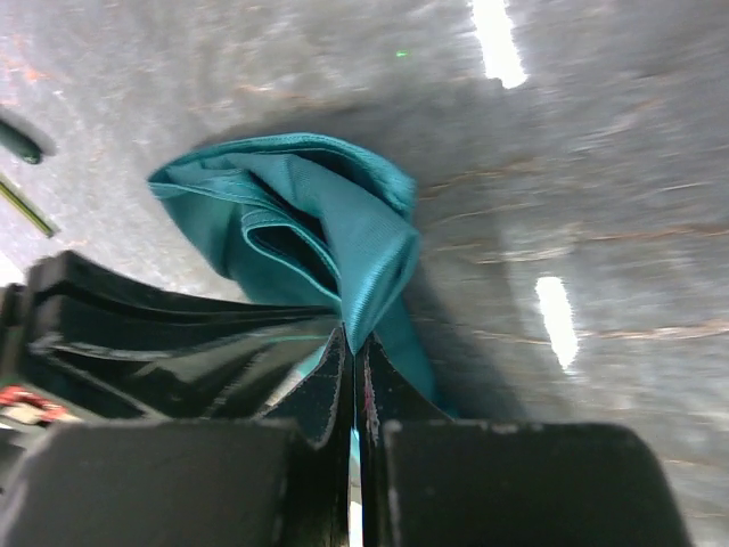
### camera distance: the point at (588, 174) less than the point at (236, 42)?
yes

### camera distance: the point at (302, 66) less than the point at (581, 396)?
yes

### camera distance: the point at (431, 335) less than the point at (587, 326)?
no

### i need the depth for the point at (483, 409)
8.7 in

